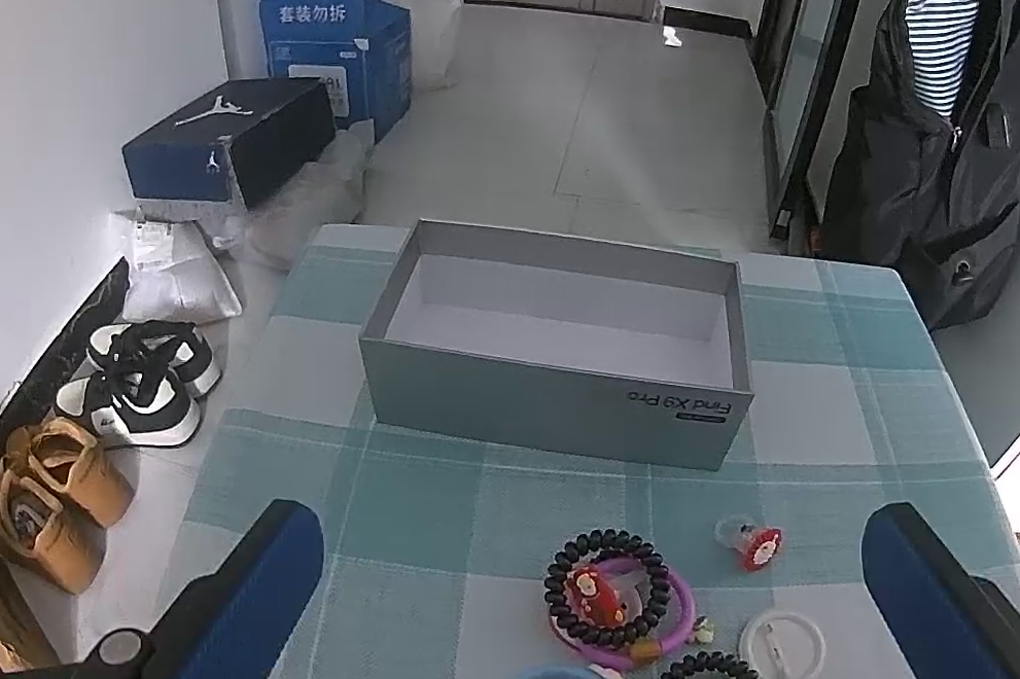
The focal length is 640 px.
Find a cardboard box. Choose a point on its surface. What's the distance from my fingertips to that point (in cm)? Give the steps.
Where the fingertips would meet: at (589, 498), depth ≈ 13.1 cm
Cardboard box: at (565, 344), depth ≈ 36.5 cm
Ahead = object depth − fingertip depth = 36.5 − 13.1 = 23.4 cm
Right of the fingertips ≈ -1.4 cm
Down from the fingertips ≈ -2.8 cm
Straight-line distance = √(ahead² + right² + down²) = √(23.4² + (-1.4)² + (-2.8)²) = 23.6 cm
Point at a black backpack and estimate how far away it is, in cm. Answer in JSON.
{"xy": [925, 200], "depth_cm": 52.3}
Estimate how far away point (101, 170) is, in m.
0.80
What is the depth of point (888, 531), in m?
0.10
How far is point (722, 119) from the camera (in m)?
1.65
